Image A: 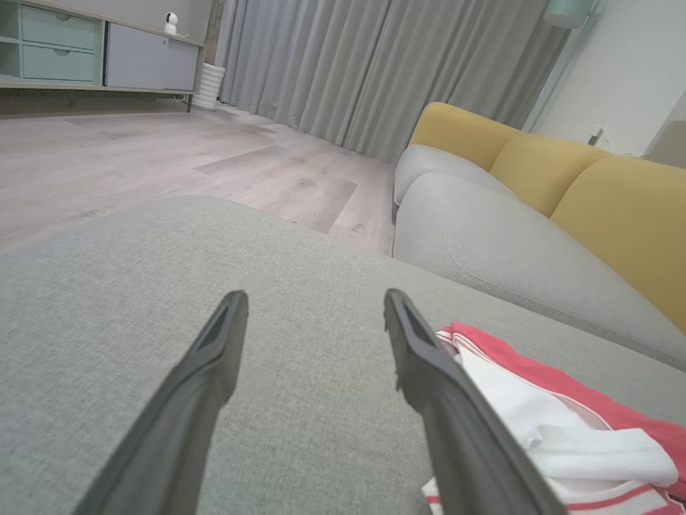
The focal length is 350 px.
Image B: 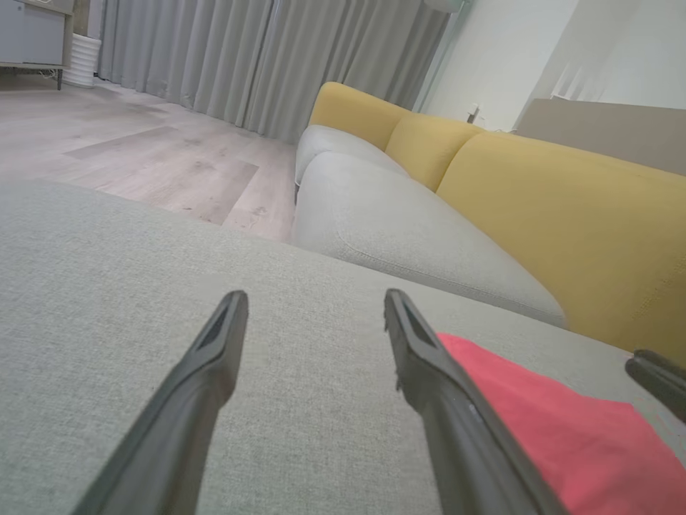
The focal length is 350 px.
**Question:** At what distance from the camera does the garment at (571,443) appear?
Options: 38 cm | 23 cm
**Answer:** 23 cm

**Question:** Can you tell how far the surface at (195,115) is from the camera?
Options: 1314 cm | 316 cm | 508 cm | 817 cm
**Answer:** 316 cm

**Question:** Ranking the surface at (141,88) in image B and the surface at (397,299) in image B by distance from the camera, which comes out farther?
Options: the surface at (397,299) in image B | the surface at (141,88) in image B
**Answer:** the surface at (141,88) in image B

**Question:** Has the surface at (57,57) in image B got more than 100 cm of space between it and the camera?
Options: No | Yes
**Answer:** Yes

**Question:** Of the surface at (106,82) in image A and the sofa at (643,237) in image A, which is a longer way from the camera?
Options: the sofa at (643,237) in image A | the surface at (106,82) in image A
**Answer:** the surface at (106,82) in image A

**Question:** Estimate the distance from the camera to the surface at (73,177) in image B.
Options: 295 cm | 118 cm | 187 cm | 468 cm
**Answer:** 118 cm

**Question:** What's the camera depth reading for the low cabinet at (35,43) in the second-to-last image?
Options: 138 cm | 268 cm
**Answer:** 138 cm

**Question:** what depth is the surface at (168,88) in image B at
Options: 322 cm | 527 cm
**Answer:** 322 cm

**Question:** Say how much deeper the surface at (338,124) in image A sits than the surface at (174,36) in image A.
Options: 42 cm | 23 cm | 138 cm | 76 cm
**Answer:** 138 cm

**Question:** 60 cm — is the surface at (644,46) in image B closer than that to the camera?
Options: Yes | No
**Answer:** No

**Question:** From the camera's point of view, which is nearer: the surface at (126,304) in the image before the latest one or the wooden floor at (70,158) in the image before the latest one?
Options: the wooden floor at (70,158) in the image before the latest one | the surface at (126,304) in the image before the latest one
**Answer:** the surface at (126,304) in the image before the latest one

